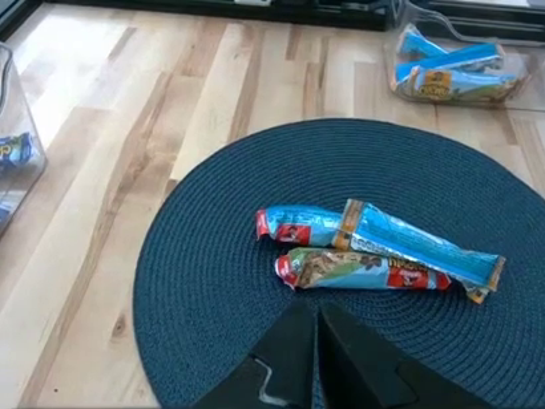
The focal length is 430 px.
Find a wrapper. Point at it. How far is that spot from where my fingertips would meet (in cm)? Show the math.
Where the fingertips would meet: pixel (314, 318), depth: about 11.0 cm
Wrapper: pixel (311, 267), depth: about 32.9 cm
Ahead = object depth - fingertip depth = 32.9 - 11.0 = 21.9 cm
Right of the fingertips: about 1.8 cm
Down from the fingertips: about 0.0 cm
Straight-line distance = sqrt(ahead^2 + right^2 + down^2) = sqrt(21.9^2 + 1.8^2 + 0.0^2) = 22.0 cm
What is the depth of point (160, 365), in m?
0.296
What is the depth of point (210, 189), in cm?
39.8
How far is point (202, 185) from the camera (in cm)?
40.1
